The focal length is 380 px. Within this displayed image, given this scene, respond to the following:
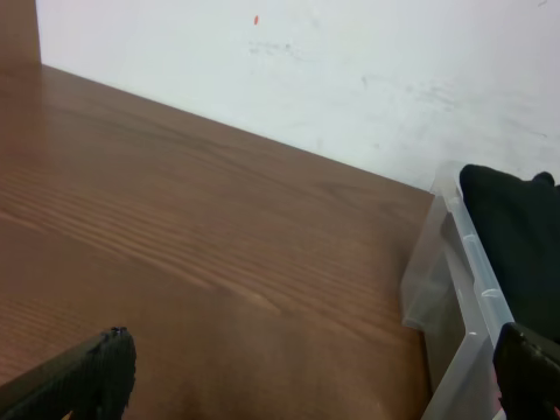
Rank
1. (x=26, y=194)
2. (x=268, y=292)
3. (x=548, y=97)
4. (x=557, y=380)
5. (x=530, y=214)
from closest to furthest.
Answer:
1. (x=557, y=380)
2. (x=530, y=214)
3. (x=268, y=292)
4. (x=26, y=194)
5. (x=548, y=97)

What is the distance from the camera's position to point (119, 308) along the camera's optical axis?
0.294 m

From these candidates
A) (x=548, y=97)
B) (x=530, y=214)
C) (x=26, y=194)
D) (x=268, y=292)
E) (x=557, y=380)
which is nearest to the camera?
(x=557, y=380)

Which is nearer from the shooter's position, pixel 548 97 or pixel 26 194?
pixel 26 194

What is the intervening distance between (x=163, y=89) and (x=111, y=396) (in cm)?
60.9

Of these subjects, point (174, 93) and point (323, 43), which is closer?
point (323, 43)

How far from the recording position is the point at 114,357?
93mm

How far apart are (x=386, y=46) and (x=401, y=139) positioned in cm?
13.7

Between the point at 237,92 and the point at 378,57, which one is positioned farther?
the point at 237,92

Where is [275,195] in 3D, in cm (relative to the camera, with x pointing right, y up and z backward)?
(-0.4, 1.8, -48.2)

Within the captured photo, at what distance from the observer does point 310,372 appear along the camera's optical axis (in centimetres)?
28.2

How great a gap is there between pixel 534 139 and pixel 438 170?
0.140 metres

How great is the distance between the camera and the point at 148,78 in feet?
2.062

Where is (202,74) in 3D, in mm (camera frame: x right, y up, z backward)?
(-120, 213, -602)

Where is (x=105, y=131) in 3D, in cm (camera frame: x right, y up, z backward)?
(-23.0, 10.4, -51.8)

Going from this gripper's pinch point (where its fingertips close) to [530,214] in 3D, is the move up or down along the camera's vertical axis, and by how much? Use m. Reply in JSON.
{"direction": "up", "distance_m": 0.031}

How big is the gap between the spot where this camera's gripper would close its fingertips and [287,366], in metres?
0.205

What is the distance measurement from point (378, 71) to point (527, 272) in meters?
0.396

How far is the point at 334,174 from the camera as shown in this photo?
569 millimetres

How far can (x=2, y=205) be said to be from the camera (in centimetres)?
35.8

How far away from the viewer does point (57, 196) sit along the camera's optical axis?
0.386m

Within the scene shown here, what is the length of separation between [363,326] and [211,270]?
0.476 feet

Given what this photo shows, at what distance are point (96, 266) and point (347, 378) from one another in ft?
0.727

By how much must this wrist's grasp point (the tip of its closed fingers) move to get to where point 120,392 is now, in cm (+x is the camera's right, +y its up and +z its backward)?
(-4.5, -1.1, 0.0)

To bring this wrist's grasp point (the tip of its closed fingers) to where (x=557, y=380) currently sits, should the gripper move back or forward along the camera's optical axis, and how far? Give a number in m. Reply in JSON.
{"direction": "back", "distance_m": 0.030}

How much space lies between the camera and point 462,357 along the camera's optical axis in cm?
19.9

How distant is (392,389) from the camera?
285mm
